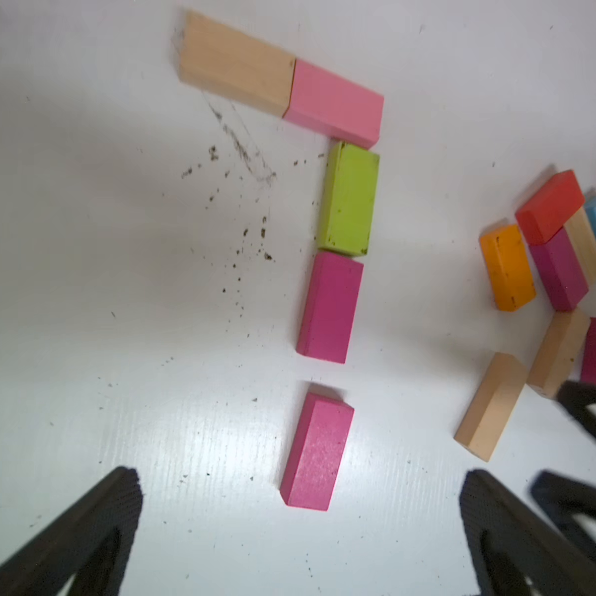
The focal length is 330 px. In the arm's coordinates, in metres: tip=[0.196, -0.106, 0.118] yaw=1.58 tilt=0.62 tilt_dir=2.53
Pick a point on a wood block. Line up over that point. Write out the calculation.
Wood block: pixel (235, 65)
Going straight down, the gripper lands at: (233, 393)
Error right in the image ≈ -0.003 m
Error up in the image ≈ 0.168 m
Image right, in the arm's axes = (cos(yaw), sin(yaw)) = (cos(1.58), sin(1.58)) = (-0.009, 1.000)
Image up, in the arm's axes = (-sin(yaw), cos(yaw)) = (-1.000, -0.009)
Move = error right · image right + error up · image up = -0.003 · (-0.009, 1.000) + 0.168 · (-1.000, -0.009) = (-0.168, -0.005) m
New position = tip + move = (0.196, -0.106) + (-0.168, -0.005) = (0.028, -0.111) m
Length of the move = √((-0.168)² + (-0.005)²) = 0.168 m
Lined up to begin with (within 0.02 m)? 0.168 ≥ 0.02, so no
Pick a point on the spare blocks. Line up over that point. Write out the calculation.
Spare blocks: pixel (550, 206)
Going straight down, the gripper lands at: (233, 393)
Error right in the image ≈ 0.244 m
Error up in the image ≈ 0.121 m
Image right, in the arm's axes = (cos(yaw), sin(yaw)) = (cos(1.58), sin(1.58)) = (-0.009, 1.000)
Image up, in the arm's axes = (-sin(yaw), cos(yaw)) = (-1.000, -0.009)
Move = error right · image right + error up · image up = 0.244 · (-0.009, 1.000) + 0.121 · (-1.000, -0.009) = (-0.123, 0.243) m
New position = tip + move = (0.196, -0.106) + (-0.123, 0.243) = (0.073, 0.137) m
Length of the move = √((-0.123)² + 0.243²) = 0.272 m
Lined up to begin with (within 0.02 m)? 0.272 ≥ 0.02, so no
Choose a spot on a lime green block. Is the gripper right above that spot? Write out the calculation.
Lime green block: pixel (347, 199)
Going straight down, the gripper lands at: (233, 393)
Error right in the image ≈ 0.065 m
Error up in the image ≈ 0.108 m
Image right, in the arm's axes = (cos(yaw), sin(yaw)) = (cos(1.58), sin(1.58)) = (-0.009, 1.000)
Image up, in the arm's axes = (-sin(yaw), cos(yaw)) = (-1.000, -0.009)
Move = error right · image right + error up · image up = 0.065 · (-0.009, 1.000) + 0.108 · (-1.000, -0.009) = (-0.109, 0.064) m
New position = tip + move = (0.196, -0.106) + (-0.109, 0.064) = (0.087, -0.042) m
Length of the move = √((-0.109)² + 0.064²) = 0.126 m
Lined up (within 0.02 m)? 0.126 ≥ 0.02, so no
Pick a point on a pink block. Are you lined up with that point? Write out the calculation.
Pink block: pixel (335, 103)
Going straight down, the gripper lands at: (233, 393)
Error right in the image ≈ 0.055 m
Error up in the image ≈ 0.160 m
Image right, in the arm's axes = (cos(yaw), sin(yaw)) = (cos(1.58), sin(1.58)) = (-0.009, 1.000)
Image up, in the arm's axes = (-sin(yaw), cos(yaw)) = (-1.000, -0.009)
Move = error right · image right + error up · image up = 0.055 · (-0.009, 1.000) + 0.160 · (-1.000, -0.009) = (-0.160, 0.054) m
New position = tip + move = (0.196, -0.106) + (-0.160, 0.054) = (0.036, -0.052) m
Length of the move = √((-0.160)² + 0.054²) = 0.169 m
Lined up (within 0.02 m)? 0.169 ≥ 0.02, so no
